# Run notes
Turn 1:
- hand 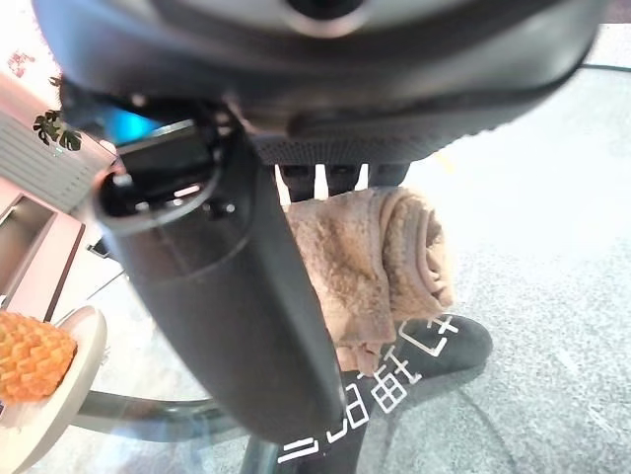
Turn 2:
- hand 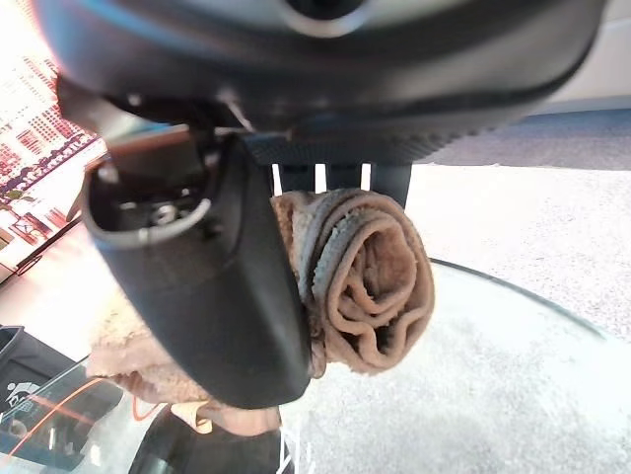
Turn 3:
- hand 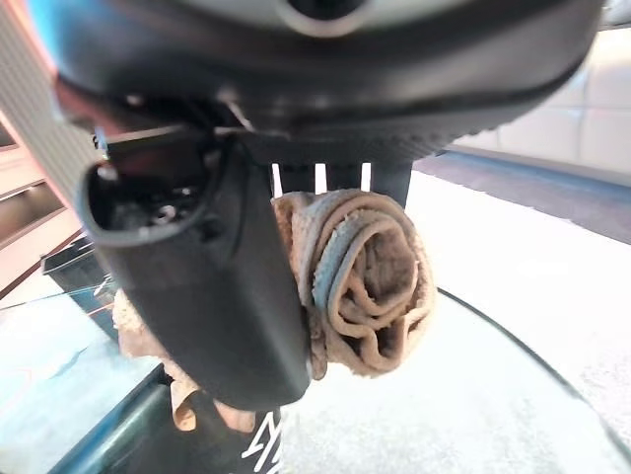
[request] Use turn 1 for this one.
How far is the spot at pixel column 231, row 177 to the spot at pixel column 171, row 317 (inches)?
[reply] 1.4 in
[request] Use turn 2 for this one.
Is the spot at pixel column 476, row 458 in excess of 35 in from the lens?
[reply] nope
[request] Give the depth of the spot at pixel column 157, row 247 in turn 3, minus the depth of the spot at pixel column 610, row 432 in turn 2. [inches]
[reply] -10.4 in
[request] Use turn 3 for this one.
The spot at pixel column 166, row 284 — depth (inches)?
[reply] 2.6 in
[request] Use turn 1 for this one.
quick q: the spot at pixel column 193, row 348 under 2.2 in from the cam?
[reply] nope
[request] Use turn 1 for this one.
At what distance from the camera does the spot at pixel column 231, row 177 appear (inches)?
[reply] 2.4 in
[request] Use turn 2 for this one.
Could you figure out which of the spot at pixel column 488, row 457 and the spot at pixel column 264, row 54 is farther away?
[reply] the spot at pixel column 488, row 457
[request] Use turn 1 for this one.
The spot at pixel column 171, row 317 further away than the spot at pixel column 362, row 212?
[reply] nope
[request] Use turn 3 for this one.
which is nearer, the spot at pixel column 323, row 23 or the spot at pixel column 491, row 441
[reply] the spot at pixel column 323, row 23
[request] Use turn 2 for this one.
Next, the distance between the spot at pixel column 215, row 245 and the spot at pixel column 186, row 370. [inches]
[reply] 1.6 in
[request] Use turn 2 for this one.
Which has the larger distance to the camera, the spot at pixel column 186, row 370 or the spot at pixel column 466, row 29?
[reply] the spot at pixel column 186, row 370
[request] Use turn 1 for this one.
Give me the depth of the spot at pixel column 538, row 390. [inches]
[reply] 15.5 in
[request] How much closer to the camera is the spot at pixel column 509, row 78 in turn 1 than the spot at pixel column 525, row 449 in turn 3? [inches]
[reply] 12.9 in
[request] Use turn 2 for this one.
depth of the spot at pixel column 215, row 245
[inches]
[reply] 2.5 in
